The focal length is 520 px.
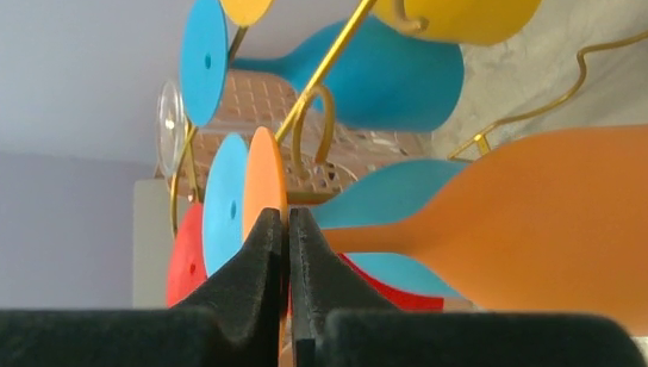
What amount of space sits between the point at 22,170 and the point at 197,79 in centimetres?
69.9

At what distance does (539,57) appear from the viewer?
1.662 ft

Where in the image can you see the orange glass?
(611,229)

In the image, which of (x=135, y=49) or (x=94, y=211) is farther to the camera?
(x=94, y=211)

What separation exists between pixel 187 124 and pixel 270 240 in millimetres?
231

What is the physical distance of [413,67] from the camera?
323mm

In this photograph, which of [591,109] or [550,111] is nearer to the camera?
[591,109]

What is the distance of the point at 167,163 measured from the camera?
0.355m

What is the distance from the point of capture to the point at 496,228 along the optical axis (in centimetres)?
15.8

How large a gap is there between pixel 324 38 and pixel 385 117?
6.3 centimetres

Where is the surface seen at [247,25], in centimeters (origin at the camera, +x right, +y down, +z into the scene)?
(-3.6, -7.3, 23.4)

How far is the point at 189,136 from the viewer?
0.326 meters

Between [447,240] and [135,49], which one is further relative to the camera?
[135,49]

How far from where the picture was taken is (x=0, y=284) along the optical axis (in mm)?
779

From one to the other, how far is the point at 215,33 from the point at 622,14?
1.148 feet

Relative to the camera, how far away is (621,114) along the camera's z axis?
43.4 cm

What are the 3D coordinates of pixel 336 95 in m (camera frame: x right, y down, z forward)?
(0.007, -0.054, 0.319)

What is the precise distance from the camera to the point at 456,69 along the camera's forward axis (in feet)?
1.111
